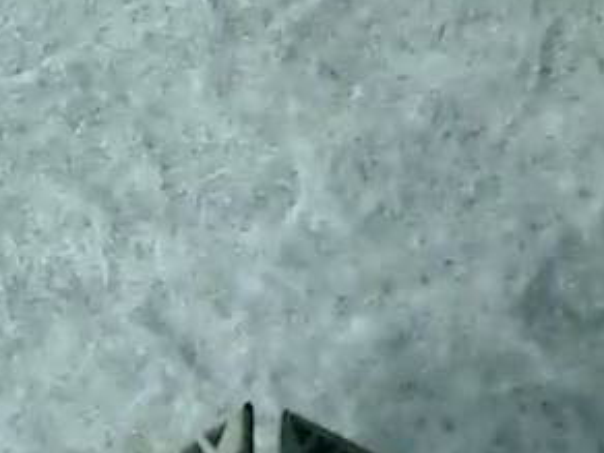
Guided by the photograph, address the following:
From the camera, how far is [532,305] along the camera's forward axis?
15.2 centimetres

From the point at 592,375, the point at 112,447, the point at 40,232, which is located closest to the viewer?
the point at 592,375

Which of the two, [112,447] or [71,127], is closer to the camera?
[112,447]

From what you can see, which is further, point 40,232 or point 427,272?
point 40,232

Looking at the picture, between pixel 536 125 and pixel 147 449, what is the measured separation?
3.56 inches

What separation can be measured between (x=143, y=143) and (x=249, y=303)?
0.145ft

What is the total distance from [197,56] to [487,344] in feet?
0.29

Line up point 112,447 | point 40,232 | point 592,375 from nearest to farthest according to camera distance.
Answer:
point 592,375
point 112,447
point 40,232

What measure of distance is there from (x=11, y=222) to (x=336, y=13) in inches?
3.13

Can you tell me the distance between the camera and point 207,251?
0.18 m

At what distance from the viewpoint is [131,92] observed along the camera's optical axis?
0.653 feet

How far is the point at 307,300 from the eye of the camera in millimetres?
167

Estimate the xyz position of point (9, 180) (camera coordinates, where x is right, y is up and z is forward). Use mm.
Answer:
(-62, 9, 202)

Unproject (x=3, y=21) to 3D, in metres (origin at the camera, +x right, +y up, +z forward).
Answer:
(-0.068, 0.047, 0.221)

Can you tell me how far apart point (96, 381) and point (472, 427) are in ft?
0.24

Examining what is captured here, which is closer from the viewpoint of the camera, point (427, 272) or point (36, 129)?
point (427, 272)

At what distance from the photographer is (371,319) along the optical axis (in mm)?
161

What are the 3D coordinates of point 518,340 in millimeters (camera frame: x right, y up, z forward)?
(36, -19, 151)

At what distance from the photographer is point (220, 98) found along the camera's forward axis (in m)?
0.19

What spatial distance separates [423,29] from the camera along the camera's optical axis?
0.589 feet

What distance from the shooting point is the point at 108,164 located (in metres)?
0.19

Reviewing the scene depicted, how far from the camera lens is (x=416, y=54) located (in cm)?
17.8

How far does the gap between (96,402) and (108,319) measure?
0.02 metres
